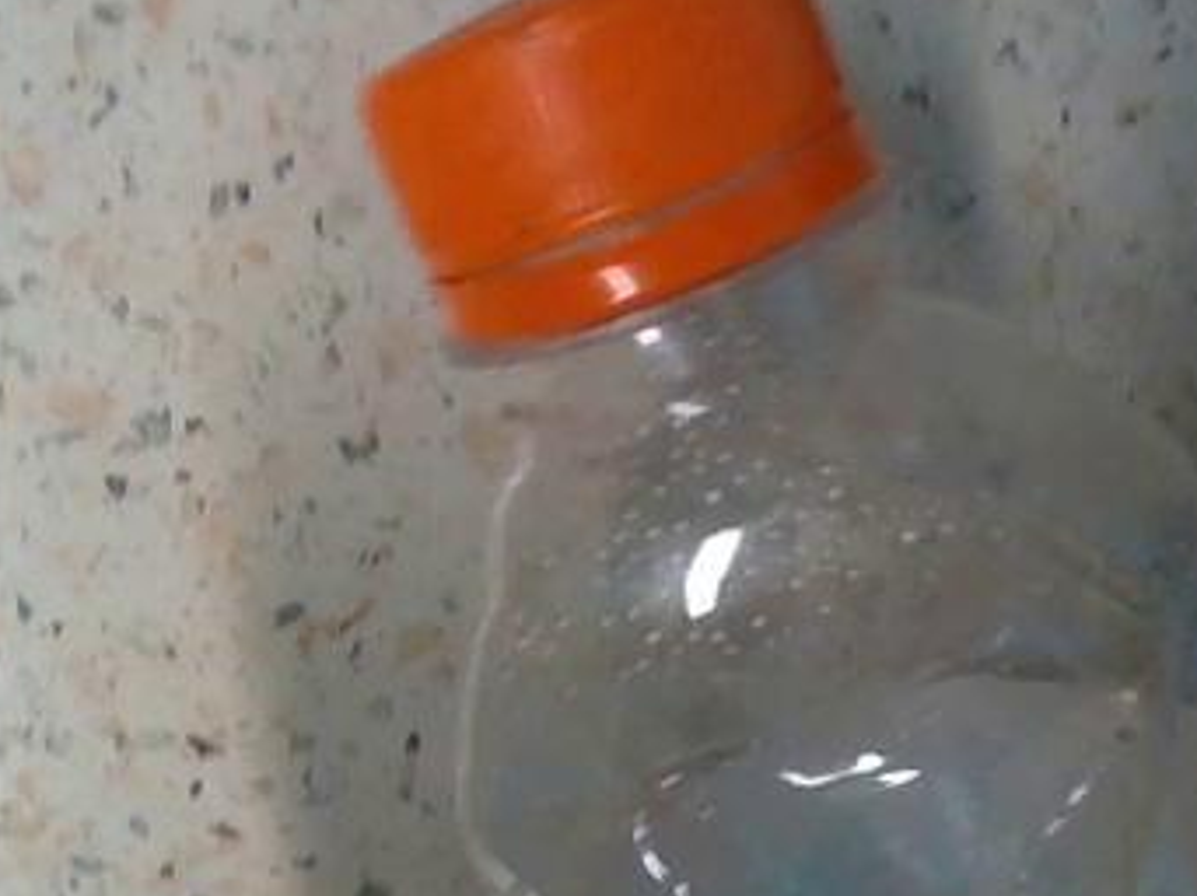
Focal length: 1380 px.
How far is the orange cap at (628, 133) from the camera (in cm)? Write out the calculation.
Physical size ≈ 3.1 cm
Edge pixels: (407, 222), (829, 53)
Size in pixels = √((829 − 407)² + (222 − 53)²) = 455 px
Distance from the camera = focal length × physical size ÷ size in pixels = 1380 × 3.1 ÷ 455 = 9.4 cm
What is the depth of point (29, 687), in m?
0.124
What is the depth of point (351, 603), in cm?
12.7
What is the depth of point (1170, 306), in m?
0.134
